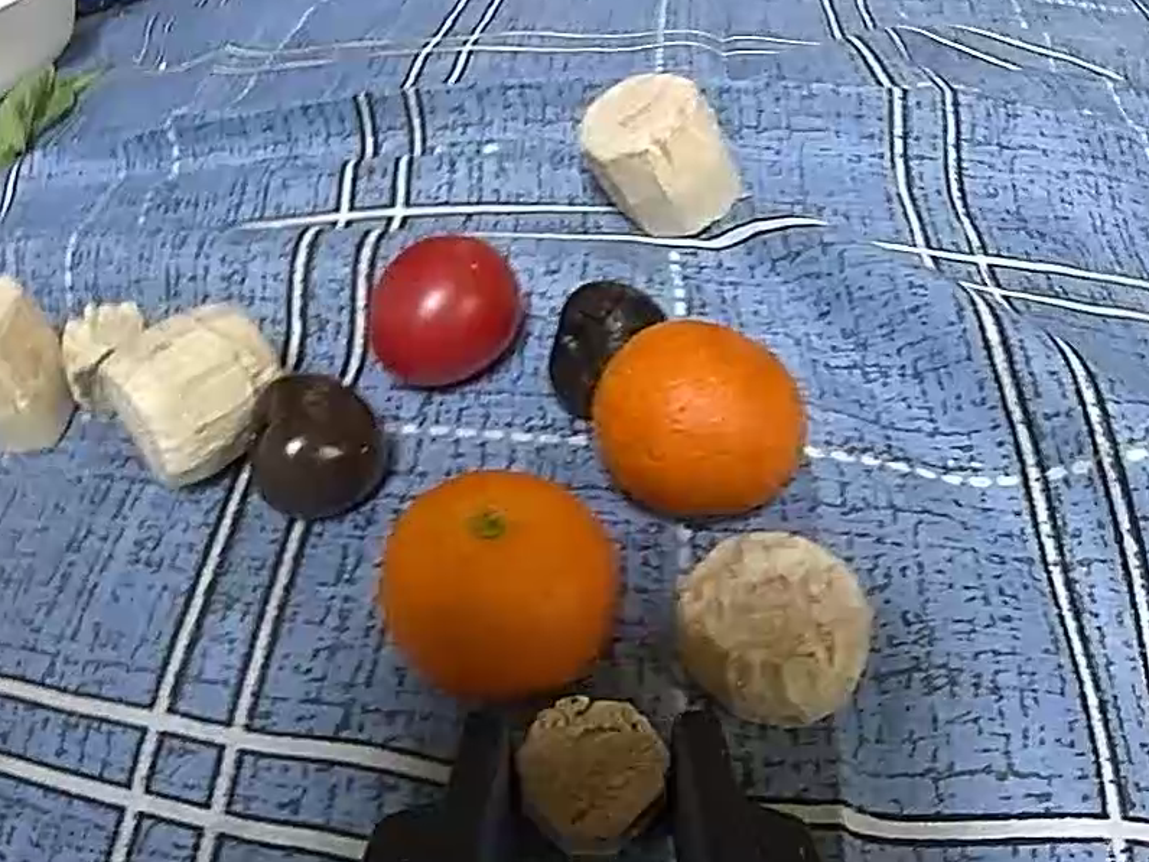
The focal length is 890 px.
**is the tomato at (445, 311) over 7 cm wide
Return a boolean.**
False

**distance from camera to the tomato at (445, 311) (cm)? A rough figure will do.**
Its depth is about 17 cm.

